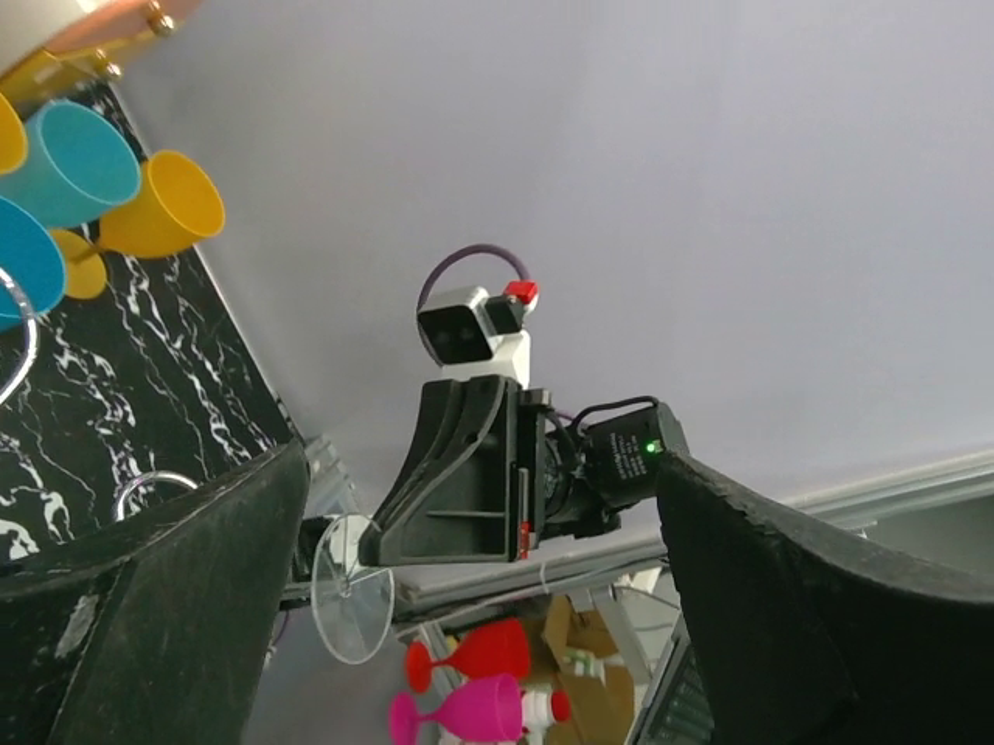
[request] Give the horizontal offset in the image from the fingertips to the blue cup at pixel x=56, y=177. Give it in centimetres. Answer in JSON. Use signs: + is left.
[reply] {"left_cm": 30.9}
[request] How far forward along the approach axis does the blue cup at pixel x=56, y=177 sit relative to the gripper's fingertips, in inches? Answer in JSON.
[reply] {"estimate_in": 12.0}
